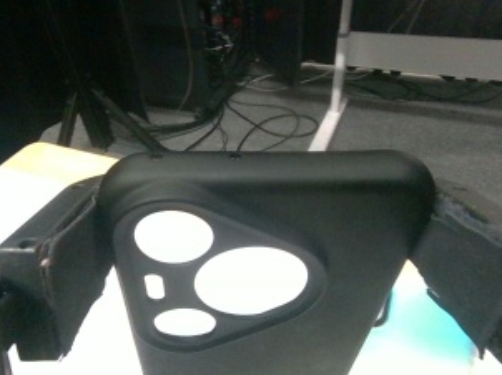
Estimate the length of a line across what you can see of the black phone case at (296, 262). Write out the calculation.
Actual size ≈ 7.0 cm
Edge pixels: (115, 264), (405, 262)
Apparent size = sqrt((405 - 115)^2 + (264 - 262)^2) = 290 px
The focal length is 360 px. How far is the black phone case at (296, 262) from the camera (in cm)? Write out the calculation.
Distance from the camera = focal length * actual size / apparent size = 360 * 7.0 / 290 = 8.7 cm
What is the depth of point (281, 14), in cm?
161.4
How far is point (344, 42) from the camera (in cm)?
147.3
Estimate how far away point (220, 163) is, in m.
0.080
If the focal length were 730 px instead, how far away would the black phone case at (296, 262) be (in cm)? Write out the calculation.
Distance from the camera = focal length * actual size / apparent size = 730 * 7.0 / 290 = 17.6 cm
